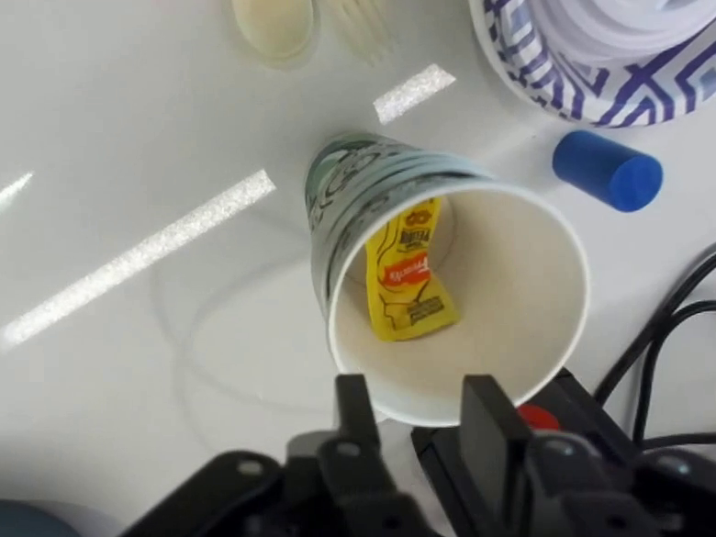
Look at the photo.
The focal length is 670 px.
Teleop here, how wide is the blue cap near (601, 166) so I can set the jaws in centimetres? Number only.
2.9
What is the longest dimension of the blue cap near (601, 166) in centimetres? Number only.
6.1
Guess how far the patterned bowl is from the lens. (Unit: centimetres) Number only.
31.0
